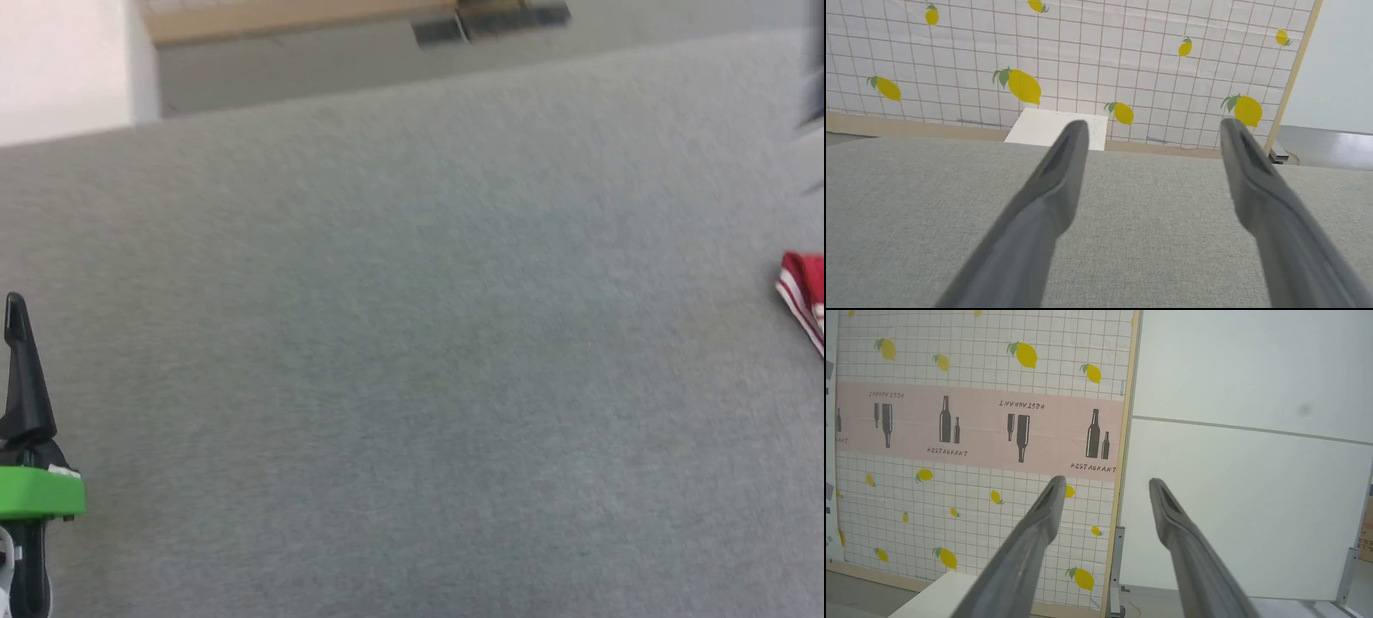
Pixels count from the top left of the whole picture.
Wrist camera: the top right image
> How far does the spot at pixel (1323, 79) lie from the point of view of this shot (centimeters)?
Around 99.2 cm.
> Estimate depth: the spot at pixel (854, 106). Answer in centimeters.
Around 95.1 cm.
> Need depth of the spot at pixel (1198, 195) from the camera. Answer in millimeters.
Around 339 mm.
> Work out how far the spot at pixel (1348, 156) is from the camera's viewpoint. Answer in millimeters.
Around 1079 mm.
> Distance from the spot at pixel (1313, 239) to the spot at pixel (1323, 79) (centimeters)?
Around 117.1 cm.
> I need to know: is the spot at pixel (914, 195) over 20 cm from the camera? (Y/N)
Y.
